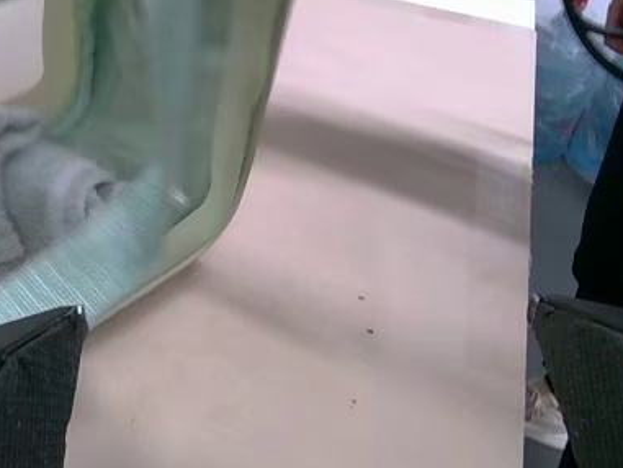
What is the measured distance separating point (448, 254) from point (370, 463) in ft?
0.437

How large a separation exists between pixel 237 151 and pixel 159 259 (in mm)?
50

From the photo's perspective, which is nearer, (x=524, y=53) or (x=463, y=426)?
(x=463, y=426)

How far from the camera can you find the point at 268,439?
217mm

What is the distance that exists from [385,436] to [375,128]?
23.3cm

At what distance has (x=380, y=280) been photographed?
296mm

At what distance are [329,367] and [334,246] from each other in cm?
7.8

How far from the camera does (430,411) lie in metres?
0.238

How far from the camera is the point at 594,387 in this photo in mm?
87

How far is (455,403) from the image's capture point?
24.4cm

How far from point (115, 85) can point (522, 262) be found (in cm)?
21.2

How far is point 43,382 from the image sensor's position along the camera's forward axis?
80 mm

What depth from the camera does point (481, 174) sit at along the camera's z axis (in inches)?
15.38

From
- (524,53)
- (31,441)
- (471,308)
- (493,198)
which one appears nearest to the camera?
(31,441)

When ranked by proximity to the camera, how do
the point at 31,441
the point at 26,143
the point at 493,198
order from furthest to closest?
the point at 493,198
the point at 26,143
the point at 31,441

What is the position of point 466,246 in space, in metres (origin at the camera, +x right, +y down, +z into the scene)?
(0.077, 0.007, 0.329)

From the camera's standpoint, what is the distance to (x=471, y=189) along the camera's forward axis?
37.5 cm

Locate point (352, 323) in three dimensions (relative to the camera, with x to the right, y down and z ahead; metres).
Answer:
(0.017, 0.037, 0.270)

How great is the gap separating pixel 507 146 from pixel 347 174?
121 millimetres

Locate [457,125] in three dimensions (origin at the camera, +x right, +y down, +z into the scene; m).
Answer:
(0.094, -0.070, 0.435)

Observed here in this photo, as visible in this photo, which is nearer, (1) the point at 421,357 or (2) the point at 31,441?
(2) the point at 31,441

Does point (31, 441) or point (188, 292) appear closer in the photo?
point (31, 441)

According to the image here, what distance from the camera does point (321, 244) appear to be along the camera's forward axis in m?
0.311
